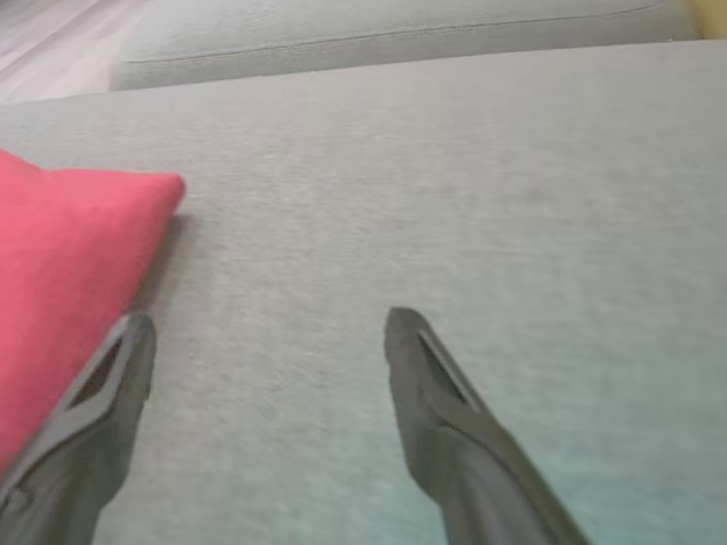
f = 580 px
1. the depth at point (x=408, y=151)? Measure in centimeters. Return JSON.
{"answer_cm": 24}
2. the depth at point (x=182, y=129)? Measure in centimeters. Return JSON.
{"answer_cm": 29}
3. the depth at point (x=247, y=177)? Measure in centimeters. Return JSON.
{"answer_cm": 24}
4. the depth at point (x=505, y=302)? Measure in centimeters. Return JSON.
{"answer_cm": 17}
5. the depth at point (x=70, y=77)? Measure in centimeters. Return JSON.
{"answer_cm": 153}
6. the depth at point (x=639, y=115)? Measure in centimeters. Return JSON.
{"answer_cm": 25}
